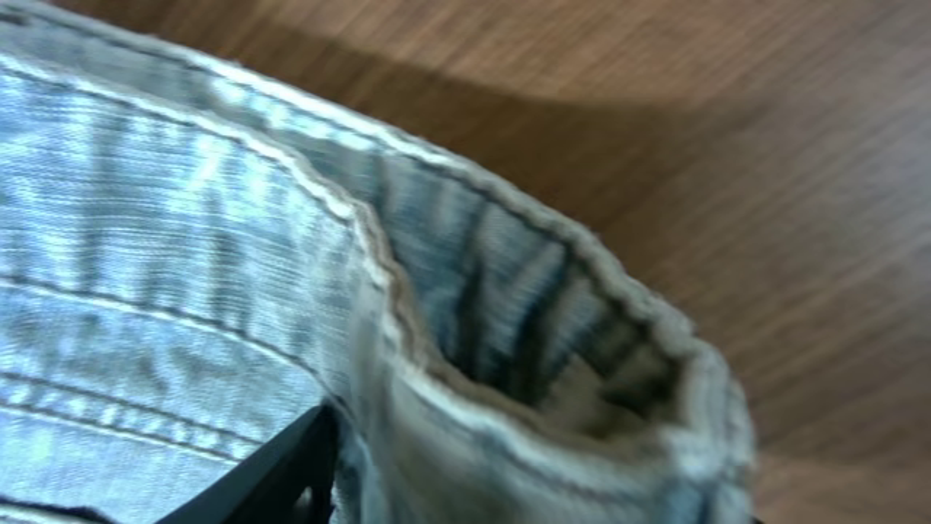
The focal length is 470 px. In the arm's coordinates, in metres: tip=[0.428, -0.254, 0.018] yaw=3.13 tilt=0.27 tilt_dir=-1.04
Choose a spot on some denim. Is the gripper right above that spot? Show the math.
Denim: pixel (480, 320)
Spot straight below the gripper: (461, 429)
Error right in the picture ≈ 0.003 m
Error up in the picture ≈ 0.020 m
Picture right, in the arm's axes = (cos(yaw), sin(yaw)) = (cos(3.13), sin(3.13)) = (-1.000, 0.012)
Picture up, in the arm's axes = (-sin(yaw), cos(yaw)) = (-0.012, -1.000)
Move = error right × picture right + error up × picture up = 0.003 × (-1.000, 0.012) + 0.020 × (-0.012, -1.000) = (-0.003, -0.020) m
Goal = tip + move = (0.428, -0.254) + (-0.003, -0.020) = (0.425, -0.274) m
Distance to move = √((-0.003)² + (-0.020)²) = 0.02022 m
Lined up (within 0.02 m)? 0.02022 ≥ 0.02, so no
